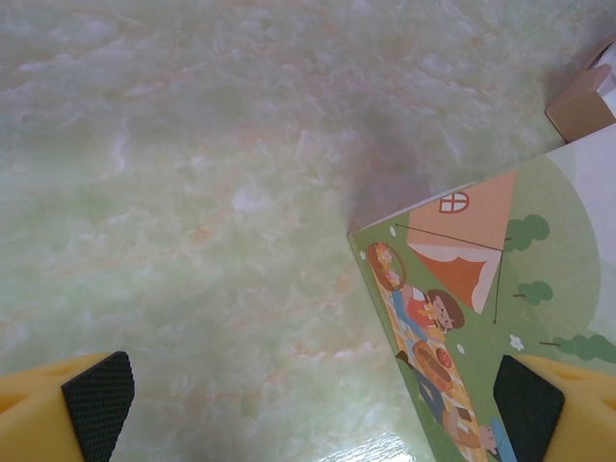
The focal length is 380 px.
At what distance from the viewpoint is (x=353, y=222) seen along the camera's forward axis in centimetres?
33.7

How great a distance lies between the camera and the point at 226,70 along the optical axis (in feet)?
1.056

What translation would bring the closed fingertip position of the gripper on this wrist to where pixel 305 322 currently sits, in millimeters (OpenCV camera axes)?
(-3, 44, 209)

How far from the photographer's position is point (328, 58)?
0.361m

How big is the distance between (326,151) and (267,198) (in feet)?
0.240

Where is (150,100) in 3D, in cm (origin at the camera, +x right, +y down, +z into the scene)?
(-12.4, -10.2, 29.5)

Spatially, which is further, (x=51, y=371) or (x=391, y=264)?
(x=391, y=264)

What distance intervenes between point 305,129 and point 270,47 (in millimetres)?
82

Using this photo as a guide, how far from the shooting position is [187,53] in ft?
1.026

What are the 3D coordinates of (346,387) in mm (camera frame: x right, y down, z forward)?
(31, 127, 306)

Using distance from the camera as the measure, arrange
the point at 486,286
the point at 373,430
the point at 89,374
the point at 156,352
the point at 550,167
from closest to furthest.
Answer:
the point at 89,374, the point at 550,167, the point at 486,286, the point at 156,352, the point at 373,430

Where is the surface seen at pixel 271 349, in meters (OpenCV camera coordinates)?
(-0.028, 0.092, 0.292)

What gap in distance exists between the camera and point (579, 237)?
15.5 cm

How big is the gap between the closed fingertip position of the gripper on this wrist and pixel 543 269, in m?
0.135

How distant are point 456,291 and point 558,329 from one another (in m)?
0.062

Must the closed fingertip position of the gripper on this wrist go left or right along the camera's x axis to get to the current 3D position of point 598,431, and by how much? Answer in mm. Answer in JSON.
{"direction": "right", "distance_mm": 47}

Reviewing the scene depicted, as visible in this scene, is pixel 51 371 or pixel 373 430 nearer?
pixel 51 371

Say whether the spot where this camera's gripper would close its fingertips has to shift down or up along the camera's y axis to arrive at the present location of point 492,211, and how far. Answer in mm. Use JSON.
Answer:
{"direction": "up", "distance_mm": 40}

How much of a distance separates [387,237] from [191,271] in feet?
0.486

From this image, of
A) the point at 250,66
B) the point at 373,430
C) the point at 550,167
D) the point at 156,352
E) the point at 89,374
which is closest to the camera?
the point at 89,374

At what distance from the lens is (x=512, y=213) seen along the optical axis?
181 mm

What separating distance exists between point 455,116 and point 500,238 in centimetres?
25.4

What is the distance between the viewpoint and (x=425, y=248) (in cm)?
24.4

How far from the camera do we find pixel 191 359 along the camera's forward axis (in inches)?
10.66

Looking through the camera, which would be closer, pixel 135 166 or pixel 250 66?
pixel 135 166

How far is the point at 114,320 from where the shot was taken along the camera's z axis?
259mm

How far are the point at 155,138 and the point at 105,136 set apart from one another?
1.37 inches
